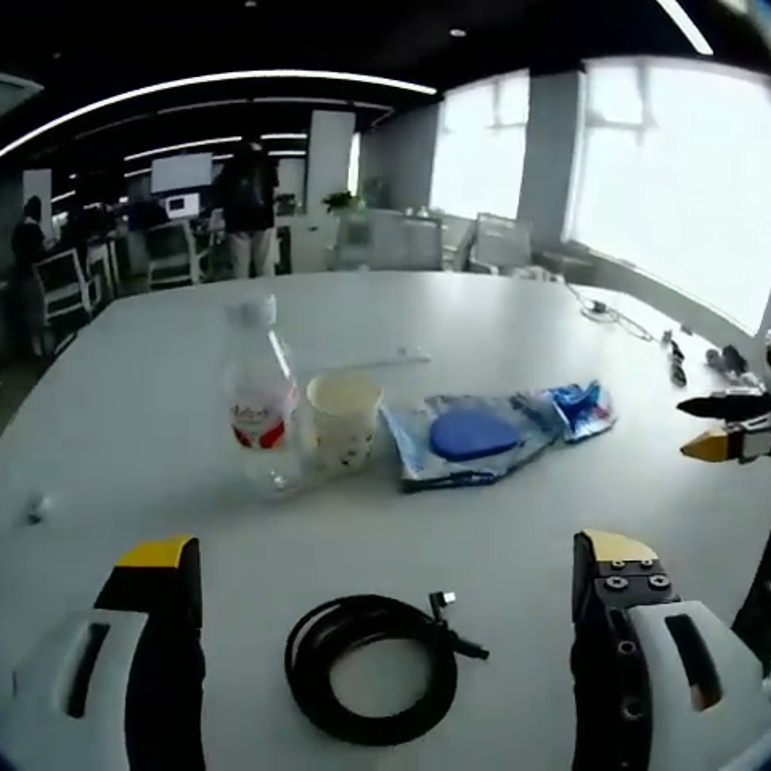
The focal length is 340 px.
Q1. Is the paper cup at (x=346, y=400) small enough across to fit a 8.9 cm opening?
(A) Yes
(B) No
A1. (A) Yes

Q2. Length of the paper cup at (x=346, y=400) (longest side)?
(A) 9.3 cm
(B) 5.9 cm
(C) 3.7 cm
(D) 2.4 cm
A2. (A) 9.3 cm

